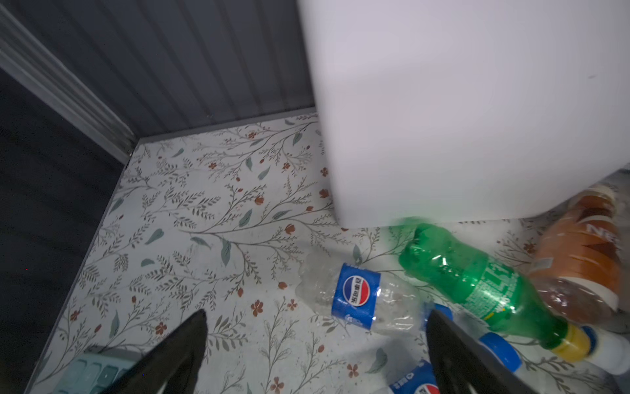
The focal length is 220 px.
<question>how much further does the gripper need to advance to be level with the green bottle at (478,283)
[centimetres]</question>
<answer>8.8 centimetres or so.</answer>
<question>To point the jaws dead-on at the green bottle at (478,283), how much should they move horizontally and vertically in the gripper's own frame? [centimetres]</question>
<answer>Move 15.5 centimetres right and 7.2 centimetres down.</answer>
